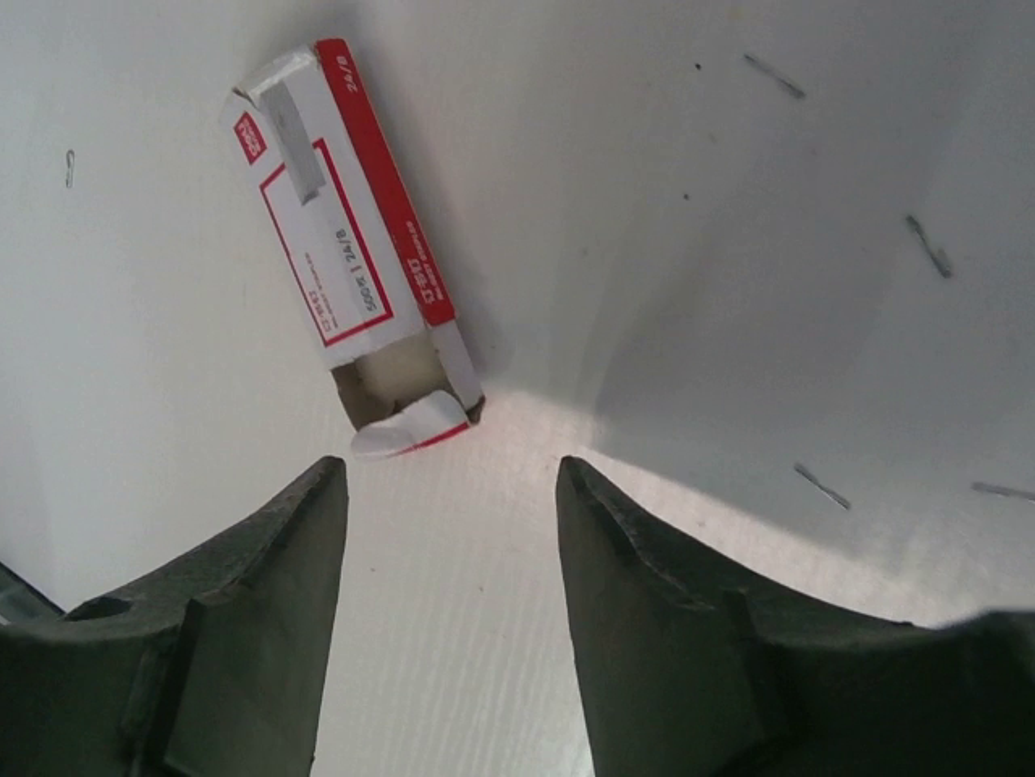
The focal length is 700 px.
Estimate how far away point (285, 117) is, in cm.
15.7
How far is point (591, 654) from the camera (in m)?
0.109
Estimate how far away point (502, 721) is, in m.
0.200
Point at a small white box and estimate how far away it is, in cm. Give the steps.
Location: (298, 120)
Edge pixels: (276, 60), (429, 443)
Size in the image = sqrt((429 - 276)^2 + (443 - 60)^2) = 412 px
Physical size: about 9.3 cm
Distance = focal length * physical size / size in the image = 700 * 9.3 / 412 = 15.8 cm
